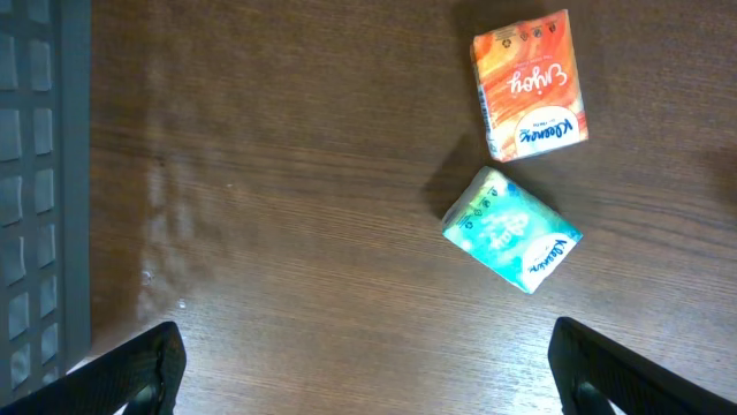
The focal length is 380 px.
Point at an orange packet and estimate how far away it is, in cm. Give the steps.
Location: (523, 57)
Opposite edges: (518, 24), (540, 152)
Size in pixels = sqrt((540 - 518)^2 + (152 - 24)^2) = 130 px
Real size: about 7.4 cm
Distance = focal length * real size / size in pixels = 380 * 7.4 / 130 = 21.6 cm
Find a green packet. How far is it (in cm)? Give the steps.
Location: (500, 224)
Opposite edges: (485, 264), (534, 197)
Size in pixels = sqrt((534 - 485)^2 + (264 - 197)^2) = 83 px
Real size: about 5.2 cm
Distance = focal length * real size / size in pixels = 380 * 5.2 / 83 = 23.8 cm
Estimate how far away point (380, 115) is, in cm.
25.2
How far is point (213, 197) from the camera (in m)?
0.275
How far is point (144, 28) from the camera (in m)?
0.249
